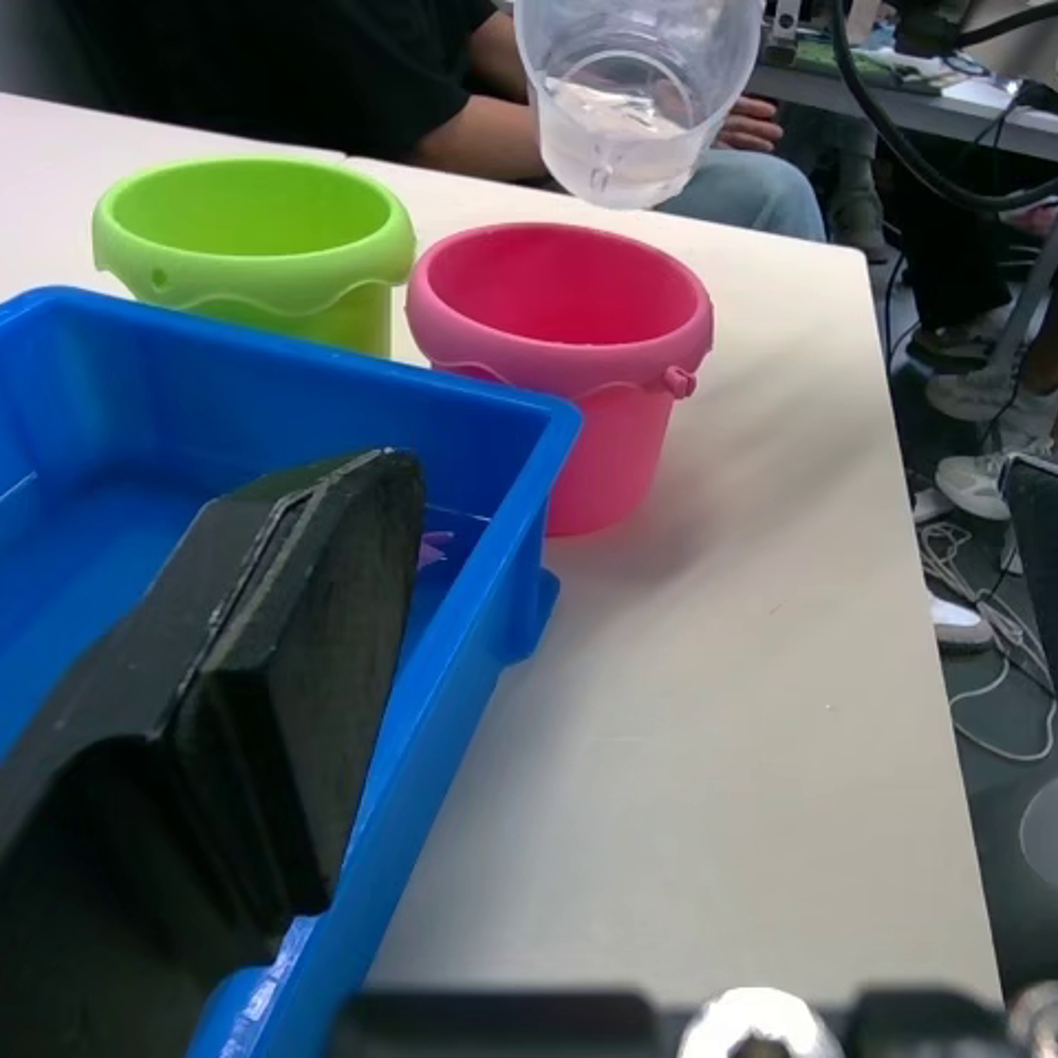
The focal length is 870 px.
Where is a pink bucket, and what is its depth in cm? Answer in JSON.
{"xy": [580, 314], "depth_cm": 36.4}
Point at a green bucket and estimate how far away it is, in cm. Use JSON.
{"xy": [316, 265], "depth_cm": 30.0}
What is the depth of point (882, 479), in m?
0.399
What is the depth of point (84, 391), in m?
0.294
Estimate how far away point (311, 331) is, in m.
0.308
